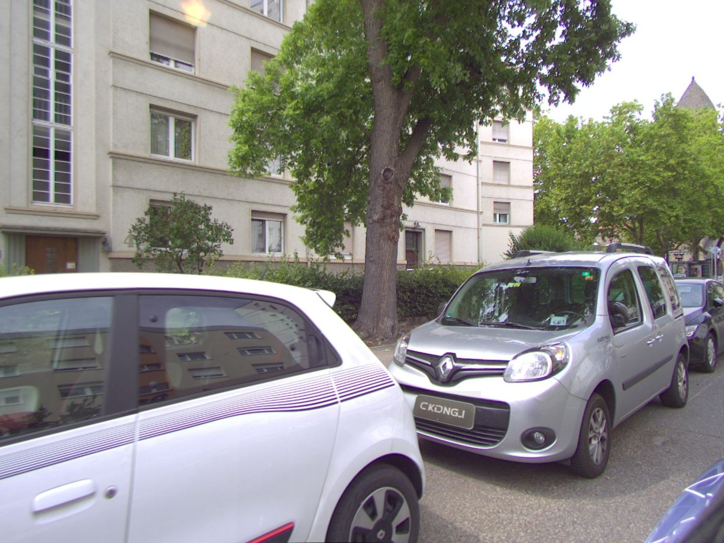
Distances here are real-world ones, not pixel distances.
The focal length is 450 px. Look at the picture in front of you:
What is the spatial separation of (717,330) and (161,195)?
14412 mm

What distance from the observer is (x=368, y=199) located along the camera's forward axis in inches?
374

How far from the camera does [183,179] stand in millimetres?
14810

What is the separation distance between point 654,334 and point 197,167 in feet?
46.5

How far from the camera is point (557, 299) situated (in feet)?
20.6

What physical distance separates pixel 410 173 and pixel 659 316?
5812mm

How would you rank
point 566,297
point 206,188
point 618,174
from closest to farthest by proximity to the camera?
1. point 566,297
2. point 206,188
3. point 618,174

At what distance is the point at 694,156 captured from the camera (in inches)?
1581

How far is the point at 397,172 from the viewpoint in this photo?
9.49 m

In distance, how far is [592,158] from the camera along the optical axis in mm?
40166

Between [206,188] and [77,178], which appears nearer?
[77,178]

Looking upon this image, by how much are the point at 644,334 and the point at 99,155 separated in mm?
14385

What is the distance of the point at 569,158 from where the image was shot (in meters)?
44.4

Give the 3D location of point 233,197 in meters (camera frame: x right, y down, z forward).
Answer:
(-4.70, -2.58, 16.10)

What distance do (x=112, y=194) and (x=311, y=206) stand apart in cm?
659

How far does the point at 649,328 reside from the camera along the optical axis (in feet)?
14.5

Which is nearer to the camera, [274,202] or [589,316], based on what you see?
[589,316]

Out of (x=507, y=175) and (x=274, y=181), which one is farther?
(x=507, y=175)

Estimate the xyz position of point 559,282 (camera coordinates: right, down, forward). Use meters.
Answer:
(2.90, 0.15, 6.79)

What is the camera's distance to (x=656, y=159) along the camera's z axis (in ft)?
133

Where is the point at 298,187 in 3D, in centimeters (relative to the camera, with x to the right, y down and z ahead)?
(-153, -193, 1066)

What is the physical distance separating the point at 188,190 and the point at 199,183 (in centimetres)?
48

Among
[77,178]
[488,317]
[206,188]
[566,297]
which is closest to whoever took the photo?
[488,317]
